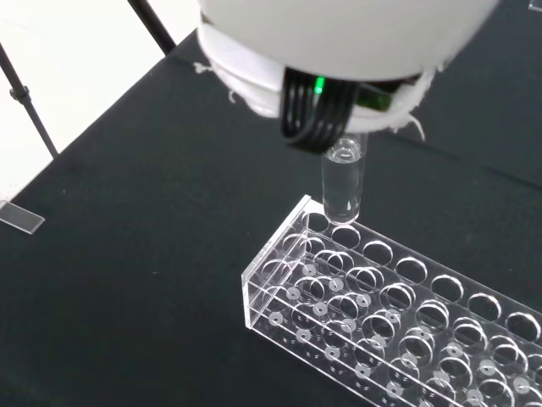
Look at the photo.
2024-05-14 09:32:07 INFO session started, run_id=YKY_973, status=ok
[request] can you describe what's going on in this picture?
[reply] a white robot gripper with black cables and a small green light reaches in from the top, with a clear tube holding some liquid just below it. the tube is by the back edge of a clear plastic rack full of round holes. it's all on a black surface, with a bright white area and some dark poles at the upper left.
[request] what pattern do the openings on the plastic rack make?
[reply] they're round holes lined up in neat, regular rows.
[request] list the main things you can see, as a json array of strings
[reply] ["white robot gripper", "black cables", "green light", "clear tube with liquid", "clear plastic rack", "black table surface", "dark poles", "small clear flat piece"]
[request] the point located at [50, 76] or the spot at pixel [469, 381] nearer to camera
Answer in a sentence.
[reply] In the depth comparison of the point located at [50, 76] and the spot at pixel [469, 381], the closer one is the spot at pixel [469, 381].
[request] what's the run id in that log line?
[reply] the run id is YKY_973.
